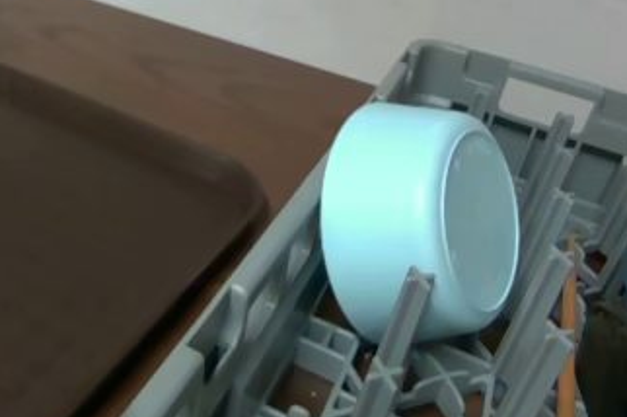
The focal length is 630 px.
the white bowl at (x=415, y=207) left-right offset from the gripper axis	right 6.4 centimeters
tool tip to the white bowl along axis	15.0 centimeters
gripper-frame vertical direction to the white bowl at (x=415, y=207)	down
